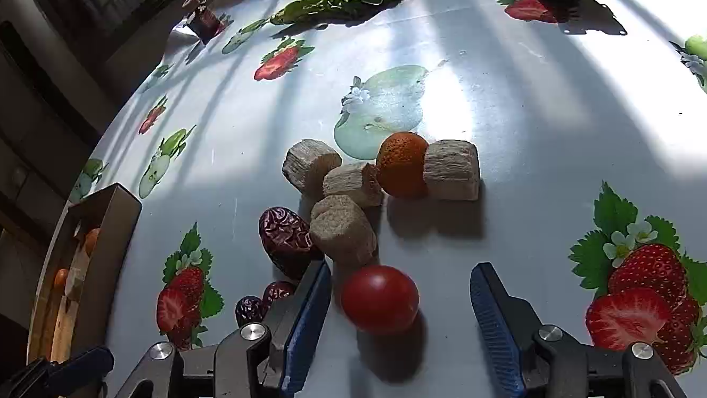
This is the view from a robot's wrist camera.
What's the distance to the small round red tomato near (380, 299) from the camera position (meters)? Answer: 0.117
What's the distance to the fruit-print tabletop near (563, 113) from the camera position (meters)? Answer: 0.171
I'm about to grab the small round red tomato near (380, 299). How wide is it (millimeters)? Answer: 32
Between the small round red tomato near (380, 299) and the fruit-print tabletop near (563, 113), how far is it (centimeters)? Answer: 14.3
